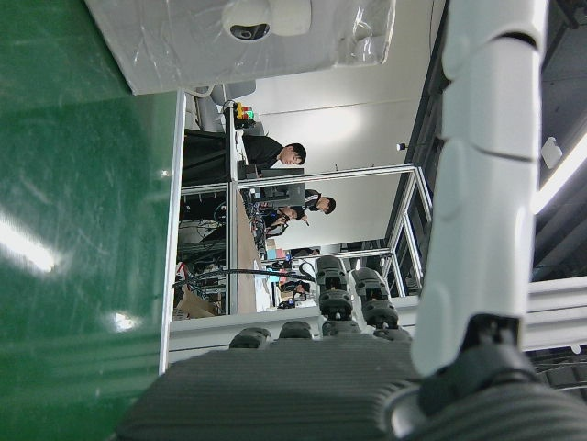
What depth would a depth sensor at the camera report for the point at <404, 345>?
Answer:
around 10.7 centimetres
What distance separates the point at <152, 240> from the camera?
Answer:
around 28.5 centimetres
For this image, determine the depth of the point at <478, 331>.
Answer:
around 7.5 centimetres
